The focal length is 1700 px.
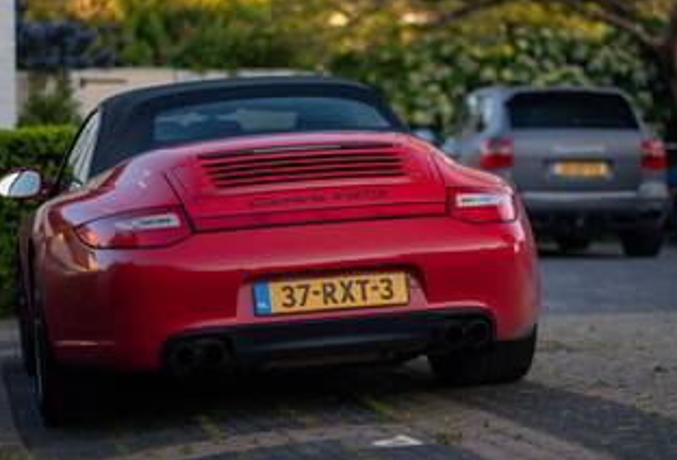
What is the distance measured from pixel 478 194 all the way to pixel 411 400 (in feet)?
3.38

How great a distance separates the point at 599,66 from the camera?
28.1 meters

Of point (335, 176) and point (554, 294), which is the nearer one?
point (335, 176)

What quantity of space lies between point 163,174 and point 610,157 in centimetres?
1281

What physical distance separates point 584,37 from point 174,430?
22.0m

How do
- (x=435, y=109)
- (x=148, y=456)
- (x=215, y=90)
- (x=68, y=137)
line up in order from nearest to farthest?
(x=148, y=456)
(x=215, y=90)
(x=68, y=137)
(x=435, y=109)

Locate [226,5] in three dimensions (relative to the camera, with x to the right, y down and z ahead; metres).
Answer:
(-2.62, -5.26, 39.77)

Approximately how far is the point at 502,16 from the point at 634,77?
2.87 m

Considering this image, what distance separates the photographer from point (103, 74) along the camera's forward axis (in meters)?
27.5

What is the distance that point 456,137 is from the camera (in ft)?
69.3

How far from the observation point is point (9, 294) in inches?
513

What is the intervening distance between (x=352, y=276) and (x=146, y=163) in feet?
3.35

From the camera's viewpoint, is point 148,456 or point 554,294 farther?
point 554,294

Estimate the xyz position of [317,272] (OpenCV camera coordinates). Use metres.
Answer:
(-0.08, 0.17, 6.93)

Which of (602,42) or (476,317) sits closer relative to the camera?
(476,317)

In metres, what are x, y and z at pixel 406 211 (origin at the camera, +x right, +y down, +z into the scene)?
(0.29, -0.08, 7.14)

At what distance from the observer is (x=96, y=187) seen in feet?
24.1

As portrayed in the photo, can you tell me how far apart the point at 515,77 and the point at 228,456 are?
859 inches

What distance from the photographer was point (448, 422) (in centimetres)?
701

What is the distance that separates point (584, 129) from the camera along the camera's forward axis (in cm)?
1949

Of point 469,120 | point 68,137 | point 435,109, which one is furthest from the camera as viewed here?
point 435,109

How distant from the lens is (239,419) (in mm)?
7367

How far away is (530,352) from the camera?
7.87 meters
